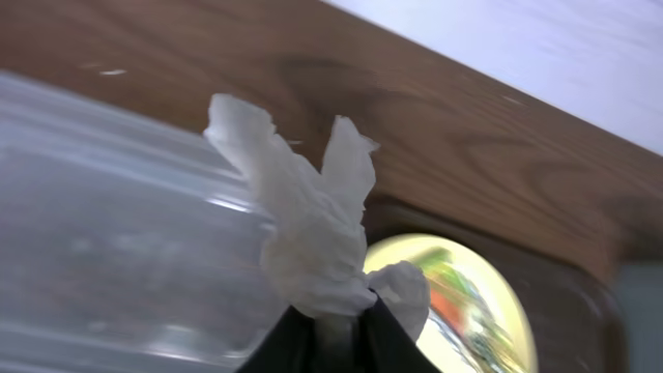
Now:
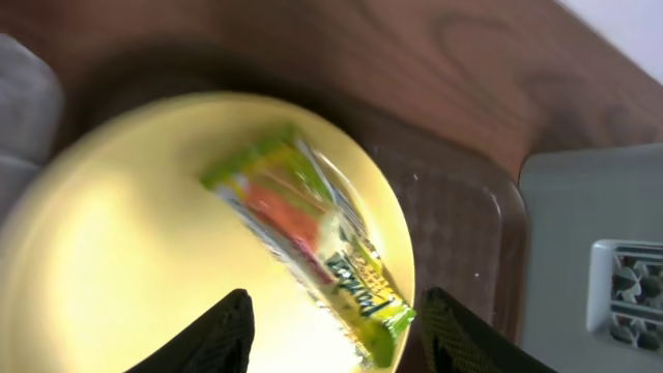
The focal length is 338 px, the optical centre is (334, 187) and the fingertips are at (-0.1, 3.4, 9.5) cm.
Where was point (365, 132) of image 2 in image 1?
[486, 251]
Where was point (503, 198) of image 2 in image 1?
[599, 302]
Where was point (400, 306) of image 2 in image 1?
out of view
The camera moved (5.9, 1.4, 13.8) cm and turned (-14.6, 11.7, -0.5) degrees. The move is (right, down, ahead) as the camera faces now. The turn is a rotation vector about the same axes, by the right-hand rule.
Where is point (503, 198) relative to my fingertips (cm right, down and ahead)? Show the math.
In image 1: (599, 302)
Lens distortion: small, but the point shifts too little to triangulate reliably
Depth by eye ≈ 25.6 cm
Right of the camera ≈ 13.0 cm
Down from the camera ≈ 0.8 cm
Offset = (right, down, depth) - fingertips = (13.0, 0.8, 25.6) - (-0.1, 3.4, 9.5) = (13.1, -2.6, 16.1) cm
Would closing now pinch that exact spot? no
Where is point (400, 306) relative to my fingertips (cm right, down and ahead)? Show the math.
In image 1: out of view, so can't triangulate
Depth by eye ≈ 18.4 cm
Right of the camera = (x - centre x) × depth / focal length = (400 - 334) × 18.4 / 338 = 3.6 cm
Down from the camera = (y - centre y) × depth / focal length = (306 - 187) × 18.4 / 338 = 6.5 cm
Offset = (right, down, depth) - fingertips = (3.6, 6.5, 18.4) - (-0.1, 3.4, 9.5) = (3.7, 3.1, 8.9) cm
Would closing now pinch that exact spot? no
